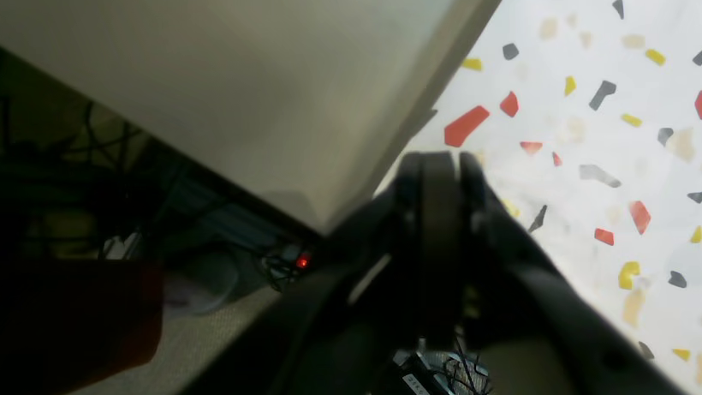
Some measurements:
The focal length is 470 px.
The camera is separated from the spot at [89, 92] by 201 mm.
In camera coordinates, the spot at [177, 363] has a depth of 969 mm.
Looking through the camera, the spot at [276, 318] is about 75 mm away.
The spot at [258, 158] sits 195 mm from the camera.
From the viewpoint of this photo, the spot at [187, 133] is 197 mm away.
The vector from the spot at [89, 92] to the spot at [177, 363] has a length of 881 mm.
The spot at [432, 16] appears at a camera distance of 192 mm.
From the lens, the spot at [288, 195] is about 193 mm away.
